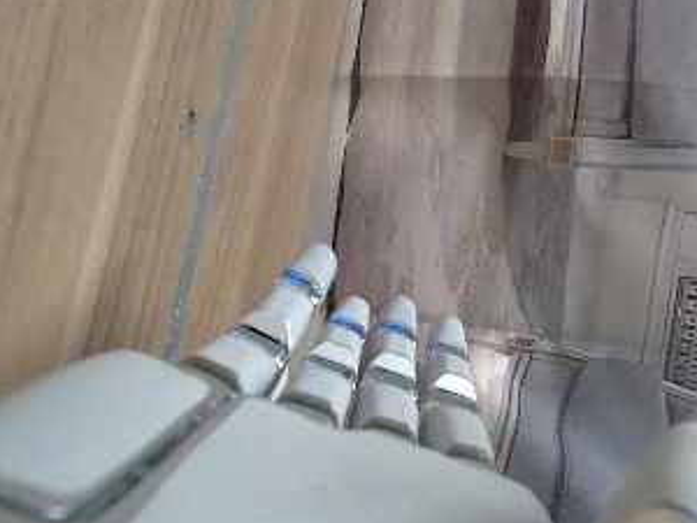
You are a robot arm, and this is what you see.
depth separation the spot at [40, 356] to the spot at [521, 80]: 12.5 inches.
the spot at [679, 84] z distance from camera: 17.7 inches.
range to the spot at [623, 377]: 18.5 inches.
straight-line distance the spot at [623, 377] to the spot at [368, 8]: 17.8 inches.
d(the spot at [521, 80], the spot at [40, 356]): 18.1 inches.
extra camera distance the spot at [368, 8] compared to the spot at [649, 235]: 5.6 inches.
